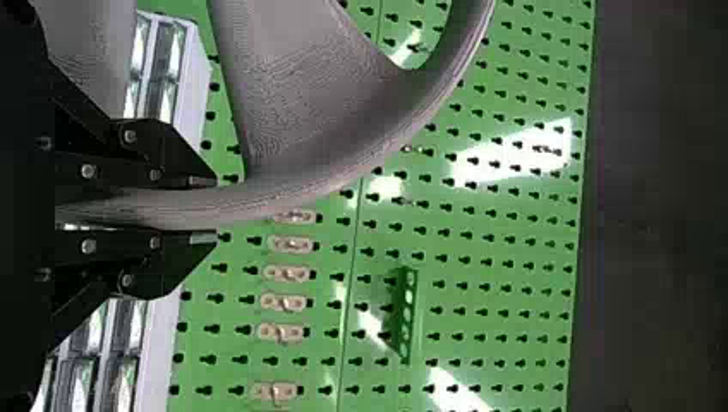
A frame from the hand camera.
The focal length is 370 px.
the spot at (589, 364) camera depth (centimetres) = 88.0
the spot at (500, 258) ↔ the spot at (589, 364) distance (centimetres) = 40.5
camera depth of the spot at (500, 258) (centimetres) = 74.6
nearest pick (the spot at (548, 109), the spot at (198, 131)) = spot at (198, 131)
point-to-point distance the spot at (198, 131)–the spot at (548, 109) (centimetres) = 69.3
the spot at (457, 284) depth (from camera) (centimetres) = 72.8
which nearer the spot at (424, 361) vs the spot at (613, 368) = spot at (424, 361)
